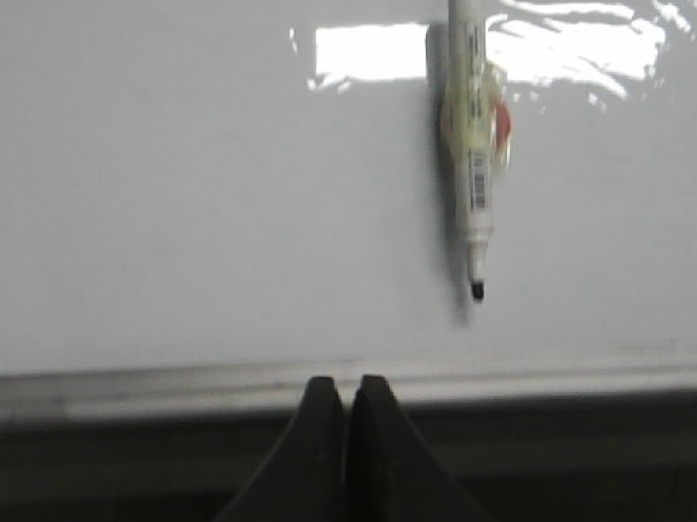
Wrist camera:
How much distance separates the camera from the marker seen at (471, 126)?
10.7 inches
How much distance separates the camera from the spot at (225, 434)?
10.6 inches
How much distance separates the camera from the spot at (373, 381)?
4.4 inches
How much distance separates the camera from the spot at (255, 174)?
11.3 inches
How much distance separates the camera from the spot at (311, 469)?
3.3 inches
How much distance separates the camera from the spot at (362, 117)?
11.6 inches
